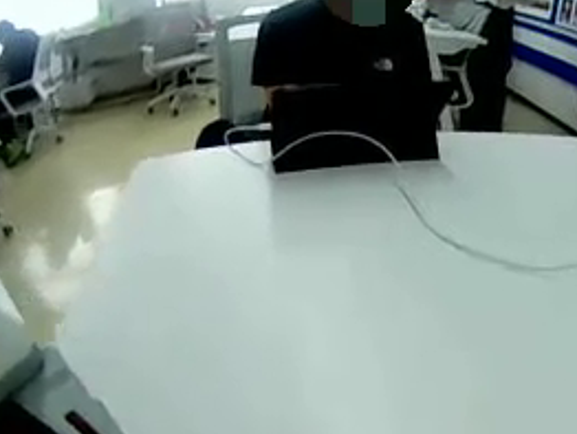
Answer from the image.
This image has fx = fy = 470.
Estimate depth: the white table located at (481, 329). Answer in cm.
Around 33.3 cm
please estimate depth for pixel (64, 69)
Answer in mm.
Around 3996 mm
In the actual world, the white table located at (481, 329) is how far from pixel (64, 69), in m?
Around 4.647 m
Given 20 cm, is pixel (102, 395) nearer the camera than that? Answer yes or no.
No
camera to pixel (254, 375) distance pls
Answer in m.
Around 0.316 m
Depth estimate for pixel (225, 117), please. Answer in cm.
Around 132.1 cm
